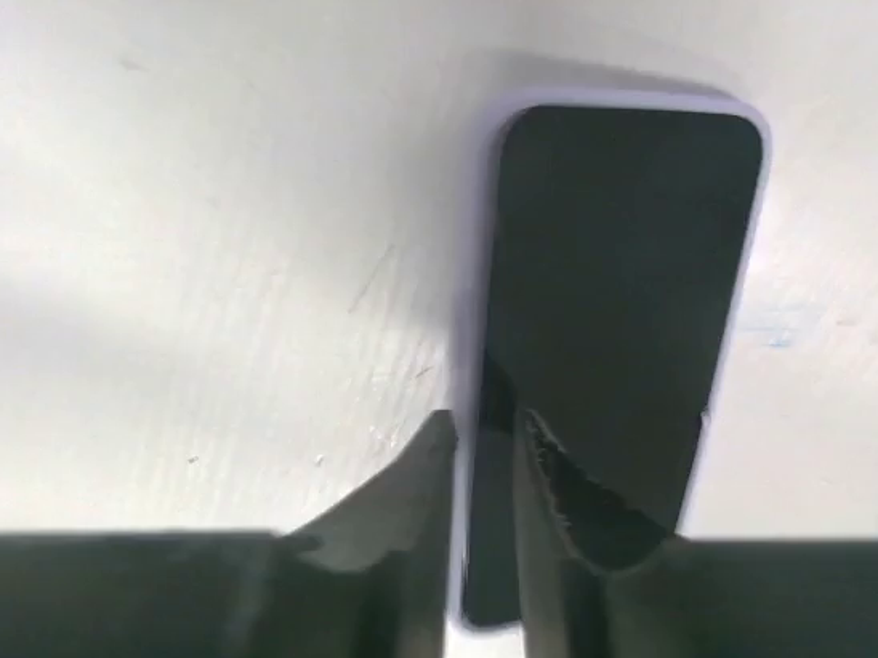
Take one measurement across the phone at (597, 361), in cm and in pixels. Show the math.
Real span ≈ 7.4 cm
Edges: (456, 341), (716, 379)
Span in pixels = √((716 − 456)² + (379 − 341)²) = 263 px
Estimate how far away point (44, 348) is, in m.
0.182
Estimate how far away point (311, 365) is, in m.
0.182
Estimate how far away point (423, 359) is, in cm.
18.0
